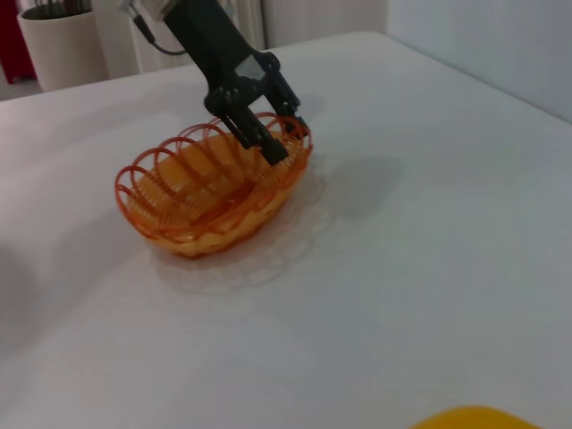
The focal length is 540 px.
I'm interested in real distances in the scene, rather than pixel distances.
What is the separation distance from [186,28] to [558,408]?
32.6cm

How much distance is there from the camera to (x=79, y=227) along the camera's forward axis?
432 mm

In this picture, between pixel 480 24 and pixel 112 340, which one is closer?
pixel 112 340

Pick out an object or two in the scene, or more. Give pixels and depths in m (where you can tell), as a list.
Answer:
- banana (473, 418)
- basket (211, 192): 0.444 m
- pale pot (58, 41): 1.794 m

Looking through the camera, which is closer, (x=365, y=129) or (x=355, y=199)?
(x=355, y=199)

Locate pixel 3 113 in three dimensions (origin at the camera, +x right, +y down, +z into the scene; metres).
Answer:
(-0.341, -0.121, 0.646)

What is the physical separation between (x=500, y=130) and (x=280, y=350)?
0.333 meters

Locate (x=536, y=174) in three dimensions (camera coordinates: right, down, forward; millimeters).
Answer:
(201, -34, 448)

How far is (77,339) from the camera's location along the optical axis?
331 mm

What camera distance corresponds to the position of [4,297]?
368mm

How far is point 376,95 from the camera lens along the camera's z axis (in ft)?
2.008

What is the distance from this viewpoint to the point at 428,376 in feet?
0.949

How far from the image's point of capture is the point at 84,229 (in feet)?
1.408

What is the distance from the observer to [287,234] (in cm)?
40.4

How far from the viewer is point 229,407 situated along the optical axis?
0.282 metres

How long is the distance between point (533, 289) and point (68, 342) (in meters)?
0.286

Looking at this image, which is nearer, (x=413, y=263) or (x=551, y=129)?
(x=413, y=263)

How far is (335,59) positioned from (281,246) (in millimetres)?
409
